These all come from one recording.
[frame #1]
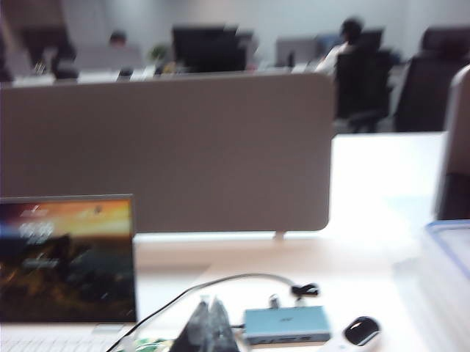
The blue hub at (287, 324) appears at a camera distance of 47.7 centimetres.
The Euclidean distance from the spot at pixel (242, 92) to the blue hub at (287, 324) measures 36.9 centimetres.
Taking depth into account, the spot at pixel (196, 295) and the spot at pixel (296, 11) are 375.1 centimetres apart.
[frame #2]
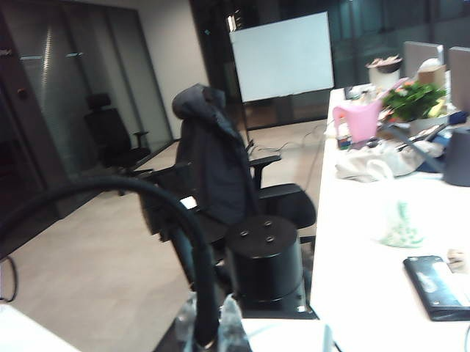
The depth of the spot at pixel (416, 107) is 137.5 centimetres.
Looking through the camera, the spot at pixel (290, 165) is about 370.6 centimetres away.
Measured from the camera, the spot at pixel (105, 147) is 403.8 centimetres away.
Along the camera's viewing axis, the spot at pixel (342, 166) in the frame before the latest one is 105.2 centimetres out.
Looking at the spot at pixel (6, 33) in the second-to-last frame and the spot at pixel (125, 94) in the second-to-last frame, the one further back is the spot at pixel (6, 33) in the second-to-last frame.
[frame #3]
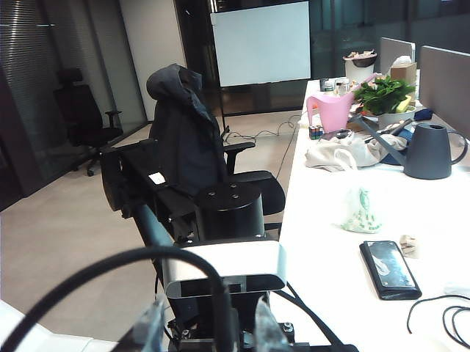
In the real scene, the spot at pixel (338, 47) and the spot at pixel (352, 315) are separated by 428.0 centimetres, point to point.
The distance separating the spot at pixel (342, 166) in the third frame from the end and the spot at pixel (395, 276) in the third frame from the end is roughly 51.9 centimetres.
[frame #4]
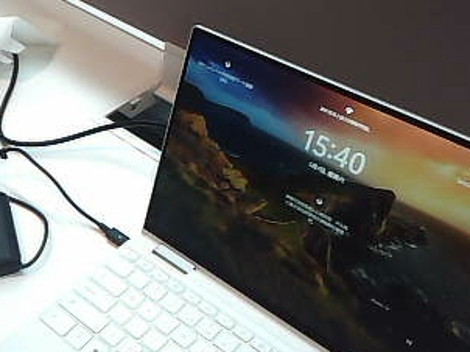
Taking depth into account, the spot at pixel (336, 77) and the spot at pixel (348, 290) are 24.3 centimetres apart.
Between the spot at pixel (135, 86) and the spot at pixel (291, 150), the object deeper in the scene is the spot at pixel (135, 86).
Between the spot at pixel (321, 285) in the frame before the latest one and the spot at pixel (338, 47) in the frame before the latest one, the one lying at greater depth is the spot at pixel (338, 47) in the frame before the latest one.
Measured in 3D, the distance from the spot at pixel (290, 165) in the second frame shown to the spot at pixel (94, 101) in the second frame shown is 255.0 centimetres.
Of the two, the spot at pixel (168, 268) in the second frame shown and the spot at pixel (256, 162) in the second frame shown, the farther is the spot at pixel (168, 268) in the second frame shown.
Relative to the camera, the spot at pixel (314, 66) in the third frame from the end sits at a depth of 379.1 centimetres.
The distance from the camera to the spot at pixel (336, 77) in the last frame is 70.1 centimetres.
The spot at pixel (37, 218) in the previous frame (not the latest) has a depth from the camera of 307.8 centimetres.
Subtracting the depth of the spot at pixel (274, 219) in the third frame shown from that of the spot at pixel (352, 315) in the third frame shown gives -167.0 centimetres.
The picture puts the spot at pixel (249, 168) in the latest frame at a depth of 56.5 centimetres.
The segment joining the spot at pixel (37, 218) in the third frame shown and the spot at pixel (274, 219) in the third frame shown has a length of 223.5 centimetres.
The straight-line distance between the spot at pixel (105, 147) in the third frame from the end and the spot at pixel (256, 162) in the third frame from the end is 264.6 centimetres.
